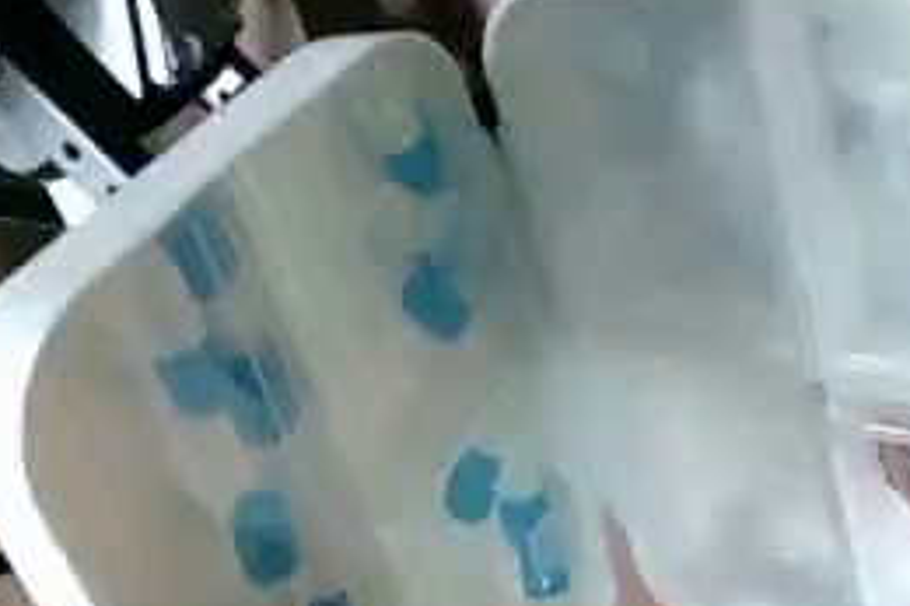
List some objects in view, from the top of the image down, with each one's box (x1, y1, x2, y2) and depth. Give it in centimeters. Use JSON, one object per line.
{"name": "blue pill", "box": [382, 116, 448, 196], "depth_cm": 17.5}
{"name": "blue pill", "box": [158, 203, 242, 305], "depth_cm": 15.1}
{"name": "blue pill", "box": [402, 256, 472, 343], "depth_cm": 17.7}
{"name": "blue pill", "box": [154, 340, 231, 417], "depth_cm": 15.1}
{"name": "blue pill", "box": [224, 343, 298, 448], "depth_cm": 15.8}
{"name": "blue pill", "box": [444, 448, 500, 525], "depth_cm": 18.2}
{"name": "blue pill", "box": [231, 490, 301, 588], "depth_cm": 15.8}
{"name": "blue pill", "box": [497, 490, 553, 550], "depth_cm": 19.0}

